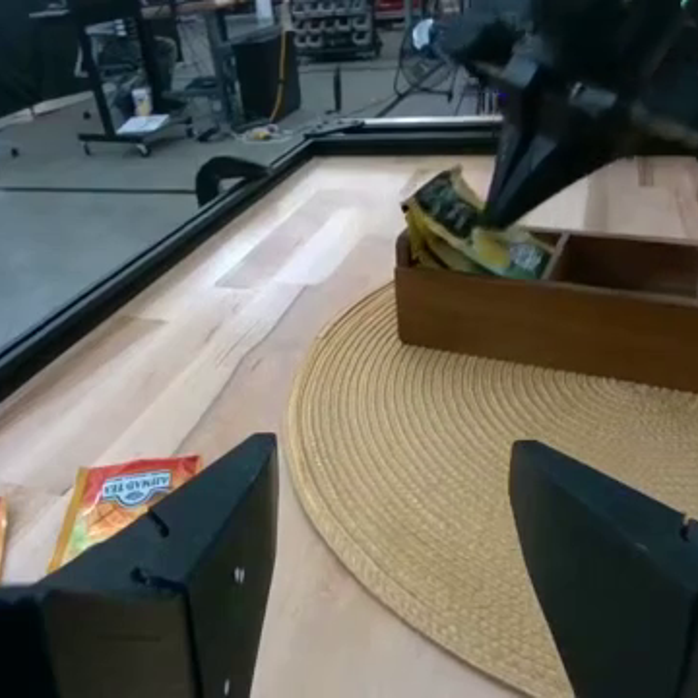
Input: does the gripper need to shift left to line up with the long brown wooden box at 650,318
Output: no
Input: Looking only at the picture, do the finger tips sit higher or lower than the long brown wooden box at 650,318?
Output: lower
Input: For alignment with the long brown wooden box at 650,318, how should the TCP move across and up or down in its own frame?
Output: 138 mm right, 32 mm down
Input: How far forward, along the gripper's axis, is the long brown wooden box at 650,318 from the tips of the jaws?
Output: 196 mm
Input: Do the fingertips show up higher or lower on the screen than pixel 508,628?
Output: higher
